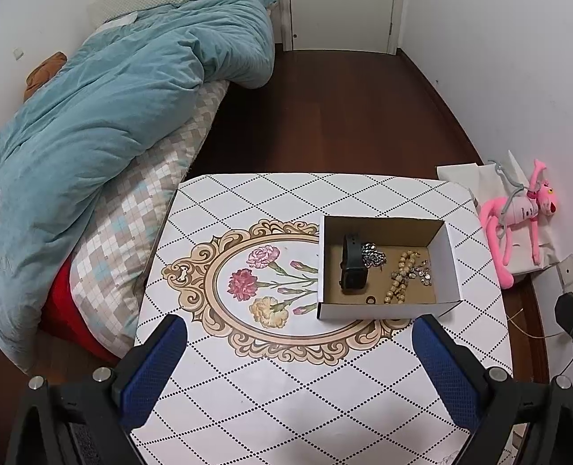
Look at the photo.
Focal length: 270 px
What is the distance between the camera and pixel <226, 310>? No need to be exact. About 36 cm.
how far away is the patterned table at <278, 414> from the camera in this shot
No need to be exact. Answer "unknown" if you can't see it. I'd say 28 cm.
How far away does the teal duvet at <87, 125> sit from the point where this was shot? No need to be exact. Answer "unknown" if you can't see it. Maybe 36 cm.
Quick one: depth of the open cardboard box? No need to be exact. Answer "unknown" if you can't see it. Somewhere near 30 cm.
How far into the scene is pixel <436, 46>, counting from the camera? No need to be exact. Somewhere near 118 cm.
